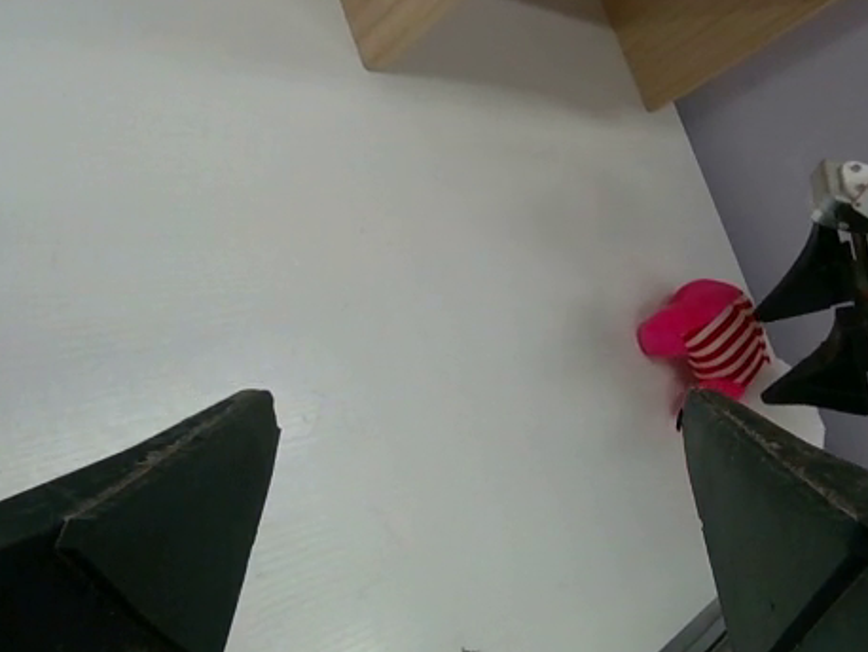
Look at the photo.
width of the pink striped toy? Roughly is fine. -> approximately 4 inches
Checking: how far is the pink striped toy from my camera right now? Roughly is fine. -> approximately 23 inches
